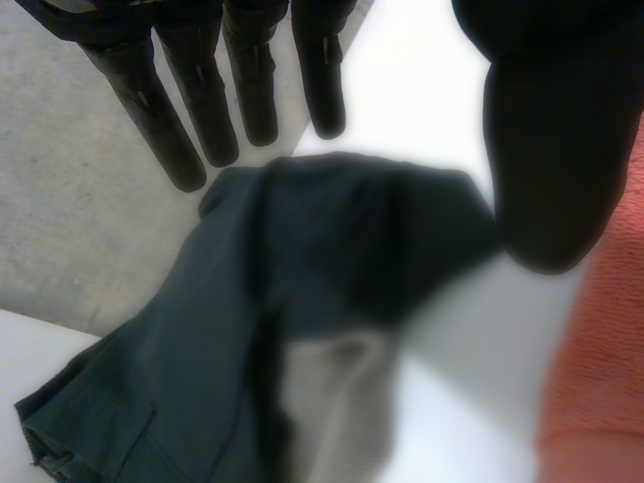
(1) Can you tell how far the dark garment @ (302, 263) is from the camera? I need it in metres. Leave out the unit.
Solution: 0.234
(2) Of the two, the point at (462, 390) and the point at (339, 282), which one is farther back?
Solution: point at (339, 282)
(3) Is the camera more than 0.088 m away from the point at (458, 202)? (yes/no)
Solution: yes
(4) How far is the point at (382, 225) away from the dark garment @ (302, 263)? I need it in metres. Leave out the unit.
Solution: 0.052
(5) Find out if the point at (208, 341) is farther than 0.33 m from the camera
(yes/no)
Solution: no
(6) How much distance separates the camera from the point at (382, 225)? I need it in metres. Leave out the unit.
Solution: 0.221
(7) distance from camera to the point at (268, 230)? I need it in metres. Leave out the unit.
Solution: 0.250
